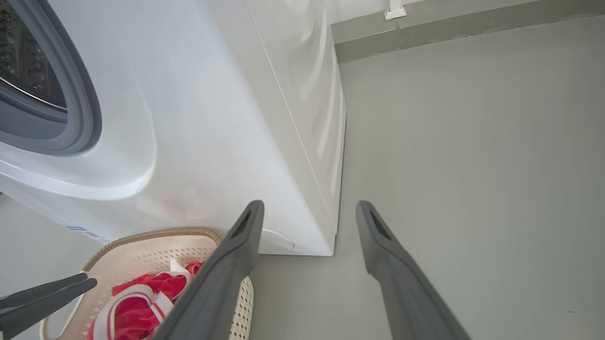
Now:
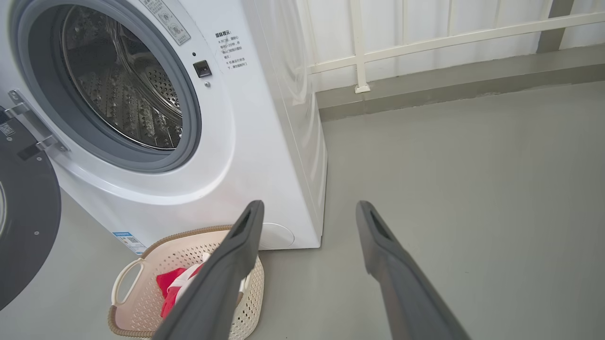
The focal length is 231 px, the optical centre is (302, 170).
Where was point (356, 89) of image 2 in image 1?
[387, 15]
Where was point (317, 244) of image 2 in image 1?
[329, 251]
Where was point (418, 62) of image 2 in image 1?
out of view
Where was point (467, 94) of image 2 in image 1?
[548, 16]
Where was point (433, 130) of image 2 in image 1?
[502, 70]
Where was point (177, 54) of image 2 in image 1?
out of view
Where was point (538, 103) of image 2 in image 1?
out of view
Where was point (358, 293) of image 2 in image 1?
out of view
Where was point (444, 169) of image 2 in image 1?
[525, 132]
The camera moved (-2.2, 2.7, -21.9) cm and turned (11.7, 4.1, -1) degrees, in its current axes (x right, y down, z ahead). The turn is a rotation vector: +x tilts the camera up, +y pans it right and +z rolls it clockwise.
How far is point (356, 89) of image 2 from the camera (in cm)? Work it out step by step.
Match in image 1: (387, 15)
Lens distortion: small
Without the rotation = (387, 15) rotated by (-11.7, -4.1, 1) degrees = (363, 80)
Disparity in y = 80 - 89 = -9 px, too small to triangulate
Depth by eye ≈ 114.1 cm
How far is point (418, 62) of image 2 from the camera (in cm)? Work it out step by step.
Match in image 1: out of view, so can't triangulate
Depth by eye ≈ 117.3 cm
